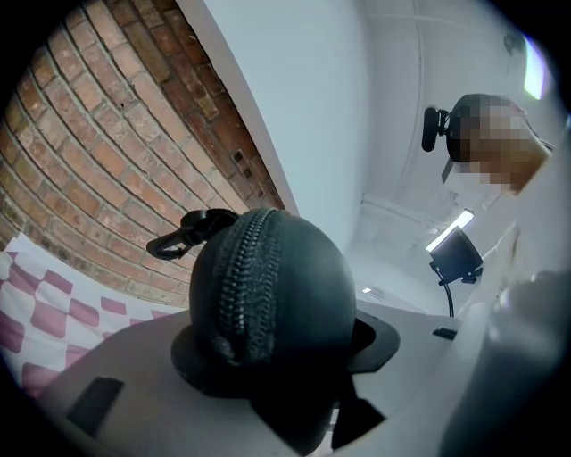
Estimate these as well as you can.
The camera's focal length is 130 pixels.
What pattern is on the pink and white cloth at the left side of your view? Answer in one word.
Checkered
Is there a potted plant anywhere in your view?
No, there isn't one.
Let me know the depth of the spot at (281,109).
~32.5 cm
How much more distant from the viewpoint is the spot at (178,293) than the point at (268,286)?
~37.4 cm
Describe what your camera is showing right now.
A fisheye view looks up past a dark, rounded object with a zipper and a clip, with a brick wall and checkered cloth on the left and a person with a blurred face wearing a head-mounted device on the right.
